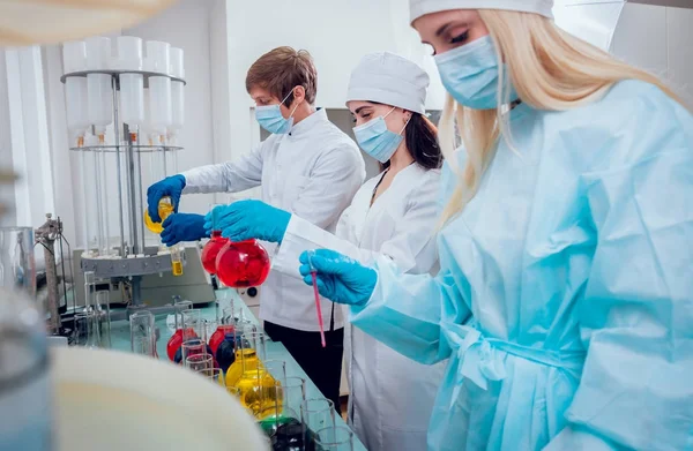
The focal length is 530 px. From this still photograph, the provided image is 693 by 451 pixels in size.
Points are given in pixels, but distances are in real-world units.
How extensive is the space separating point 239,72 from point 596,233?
7.98 feet

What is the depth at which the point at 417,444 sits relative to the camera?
1457 millimetres

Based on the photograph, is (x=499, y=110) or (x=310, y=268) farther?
(x=310, y=268)

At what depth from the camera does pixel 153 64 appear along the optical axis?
1.77 meters

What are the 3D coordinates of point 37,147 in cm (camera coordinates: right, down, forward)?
(-88, -22, 150)

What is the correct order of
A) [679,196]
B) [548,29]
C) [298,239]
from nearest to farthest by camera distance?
[679,196] < [548,29] < [298,239]

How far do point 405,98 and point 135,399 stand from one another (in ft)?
4.76

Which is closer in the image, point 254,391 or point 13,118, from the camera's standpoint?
point 254,391

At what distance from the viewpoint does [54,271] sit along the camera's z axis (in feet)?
5.38

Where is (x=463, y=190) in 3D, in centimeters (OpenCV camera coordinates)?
(24, -7, 107)

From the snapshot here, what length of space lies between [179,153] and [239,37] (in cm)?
97

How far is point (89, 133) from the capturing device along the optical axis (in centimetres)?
185

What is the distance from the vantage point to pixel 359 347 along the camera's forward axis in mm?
1541

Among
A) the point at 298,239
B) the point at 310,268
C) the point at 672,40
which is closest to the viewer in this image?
the point at 310,268

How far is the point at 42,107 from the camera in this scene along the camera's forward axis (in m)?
2.16

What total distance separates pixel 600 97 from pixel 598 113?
1.7 inches

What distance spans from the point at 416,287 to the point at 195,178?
59.6 inches

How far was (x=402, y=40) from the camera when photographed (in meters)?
3.16

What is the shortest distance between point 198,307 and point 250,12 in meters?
1.65

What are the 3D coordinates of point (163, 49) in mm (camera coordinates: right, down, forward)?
(-621, -600, 1793)

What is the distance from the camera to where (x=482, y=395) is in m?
0.93

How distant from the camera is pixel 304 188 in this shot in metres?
1.95
